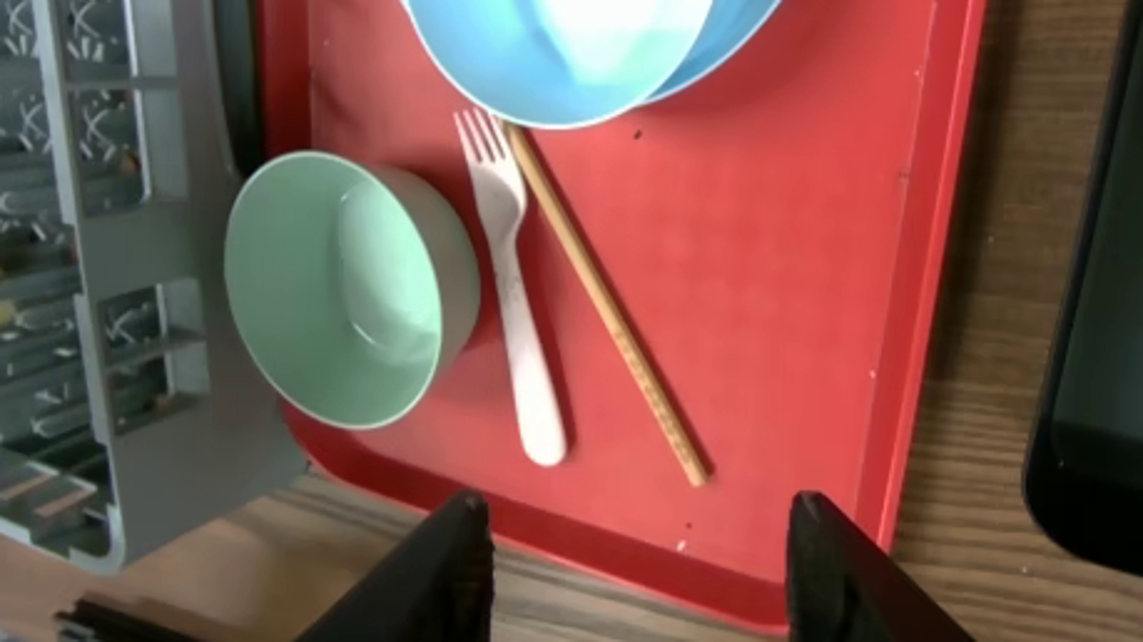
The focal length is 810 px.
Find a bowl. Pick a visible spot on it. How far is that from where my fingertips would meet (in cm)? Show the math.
Where the fingertips would meet: pixel (635, 528), depth ≈ 9.5 cm
Bowl: pixel (349, 247), depth ≈ 38.4 cm
Forward = object depth − fingertip depth = 38.4 − 9.5 = 28.9 cm
Right of the fingertips ≈ -13.6 cm
Down from the fingertips ≈ -2.7 cm
Straight-line distance = √(forward² + right² + down²) = √(28.9² + (-13.6)² + (-2.7)²) = 32.1 cm
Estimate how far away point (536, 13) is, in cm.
31.5
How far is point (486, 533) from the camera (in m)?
0.094
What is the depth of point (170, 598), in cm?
51.8
